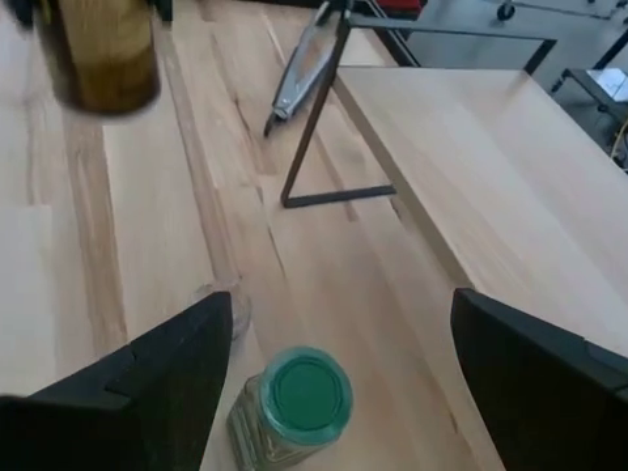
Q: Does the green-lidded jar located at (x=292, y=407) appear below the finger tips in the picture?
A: Yes.
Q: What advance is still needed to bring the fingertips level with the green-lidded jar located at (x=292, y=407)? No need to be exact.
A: Approx. 0.05 meters.
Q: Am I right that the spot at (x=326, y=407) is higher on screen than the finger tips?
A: No.
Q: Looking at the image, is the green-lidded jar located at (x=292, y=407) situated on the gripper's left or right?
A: Left.
